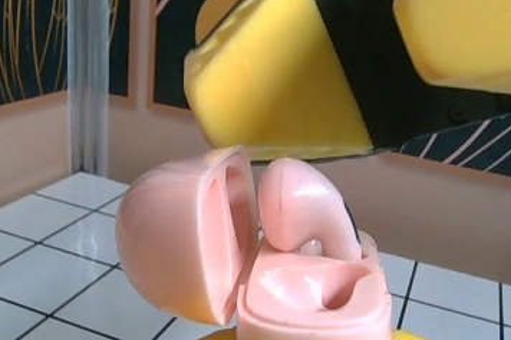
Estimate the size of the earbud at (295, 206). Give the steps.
Real size ≈ 1.5 cm
Edge pixels: (258, 201), (349, 214)
Size in the image = √((349 − 258)² + (214 − 201)²) = 92 px
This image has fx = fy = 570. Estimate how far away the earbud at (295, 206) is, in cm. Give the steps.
Depth = focal length × real size / size in the image = 570 × 1.5 / 92 = 9.3 cm
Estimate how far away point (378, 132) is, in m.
0.17
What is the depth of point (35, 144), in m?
0.79
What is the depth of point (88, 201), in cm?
74.3
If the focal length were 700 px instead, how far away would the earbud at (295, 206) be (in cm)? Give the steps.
Depth = focal length × real size / size in the image = 700 × 1.5 / 92 = 11.4 cm
